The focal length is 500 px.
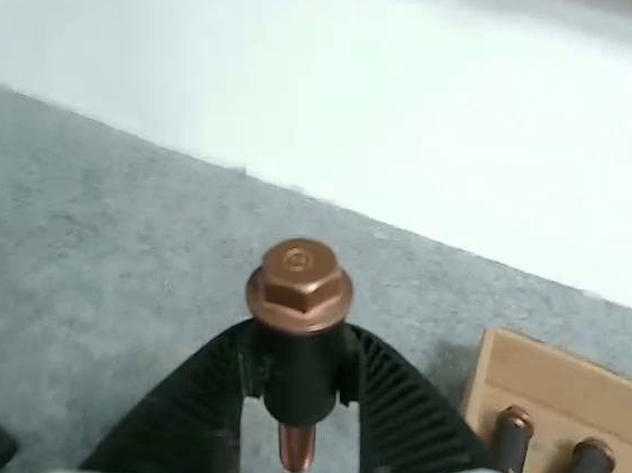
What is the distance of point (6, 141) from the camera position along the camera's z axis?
465mm

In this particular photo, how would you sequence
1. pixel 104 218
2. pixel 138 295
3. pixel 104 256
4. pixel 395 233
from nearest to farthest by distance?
pixel 138 295, pixel 104 256, pixel 104 218, pixel 395 233

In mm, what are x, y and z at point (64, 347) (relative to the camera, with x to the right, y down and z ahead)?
(-135, 60, 274)

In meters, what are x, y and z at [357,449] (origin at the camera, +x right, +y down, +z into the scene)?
(0.021, 0.107, 0.252)

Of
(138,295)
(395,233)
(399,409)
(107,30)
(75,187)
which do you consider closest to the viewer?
(399,409)

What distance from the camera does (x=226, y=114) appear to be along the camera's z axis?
19.53 inches

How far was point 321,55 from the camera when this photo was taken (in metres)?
0.441

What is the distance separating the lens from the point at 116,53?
0.511 meters

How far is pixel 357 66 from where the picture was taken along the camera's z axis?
43.3 cm

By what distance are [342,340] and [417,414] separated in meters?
0.028

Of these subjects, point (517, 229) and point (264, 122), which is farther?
point (264, 122)

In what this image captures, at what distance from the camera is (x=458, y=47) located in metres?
0.399

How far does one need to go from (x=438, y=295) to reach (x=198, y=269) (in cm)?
18.3

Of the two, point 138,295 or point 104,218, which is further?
point 104,218

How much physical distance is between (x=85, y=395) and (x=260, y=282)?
0.608ft

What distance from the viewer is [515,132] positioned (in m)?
0.410

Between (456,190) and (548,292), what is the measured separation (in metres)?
0.118

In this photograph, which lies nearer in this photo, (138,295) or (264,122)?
(138,295)

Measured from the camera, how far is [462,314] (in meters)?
0.375

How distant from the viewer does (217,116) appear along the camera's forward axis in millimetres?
501

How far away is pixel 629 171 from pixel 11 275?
447mm

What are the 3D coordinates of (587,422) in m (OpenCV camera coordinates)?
(0.162, 0.111, 0.295)

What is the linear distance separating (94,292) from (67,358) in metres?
0.057
